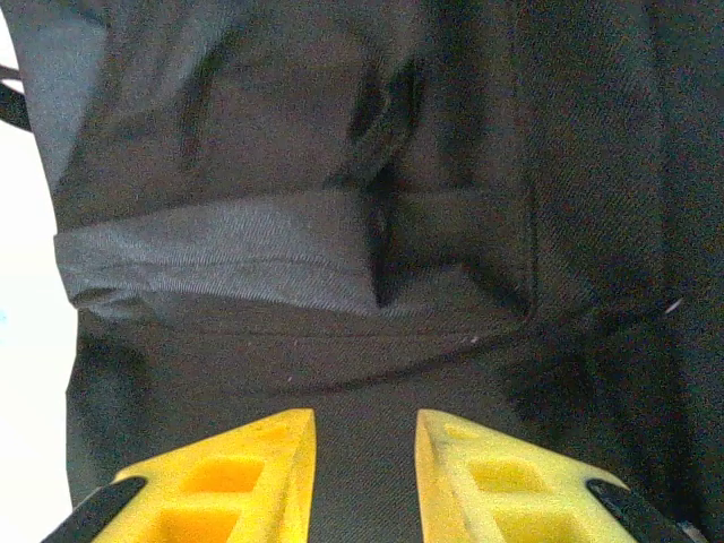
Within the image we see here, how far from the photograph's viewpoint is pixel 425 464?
8.2cm

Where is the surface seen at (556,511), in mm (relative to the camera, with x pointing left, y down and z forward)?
(-26, 32, 58)

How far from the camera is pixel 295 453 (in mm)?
72

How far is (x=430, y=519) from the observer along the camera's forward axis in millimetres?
77

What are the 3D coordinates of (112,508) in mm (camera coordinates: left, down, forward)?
(32, 31, 56)

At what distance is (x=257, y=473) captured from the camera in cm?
7.0

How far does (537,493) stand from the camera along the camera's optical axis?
63 mm

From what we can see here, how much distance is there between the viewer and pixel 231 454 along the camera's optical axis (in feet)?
0.233

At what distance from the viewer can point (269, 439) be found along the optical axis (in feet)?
0.251

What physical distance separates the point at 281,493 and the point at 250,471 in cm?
1.3

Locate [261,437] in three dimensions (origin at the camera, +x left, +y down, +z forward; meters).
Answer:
(0.017, 0.029, 0.077)

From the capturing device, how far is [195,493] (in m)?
0.060

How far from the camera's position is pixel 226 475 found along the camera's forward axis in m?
0.073
